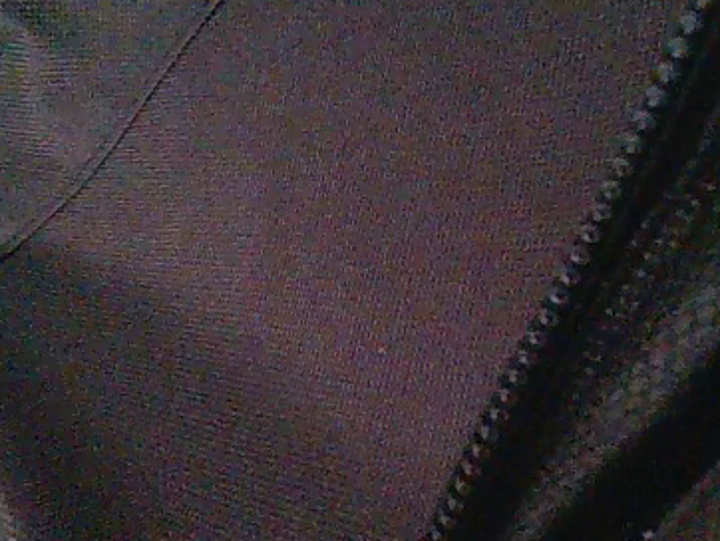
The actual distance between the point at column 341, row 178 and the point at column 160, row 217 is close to 5.5 cm.
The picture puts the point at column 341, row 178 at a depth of 19.2 cm.
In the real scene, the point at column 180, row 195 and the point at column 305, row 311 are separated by 5.1 cm, point to point.
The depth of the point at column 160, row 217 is 21.6 cm.
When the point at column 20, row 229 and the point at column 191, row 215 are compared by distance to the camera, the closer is the point at column 191, row 215.
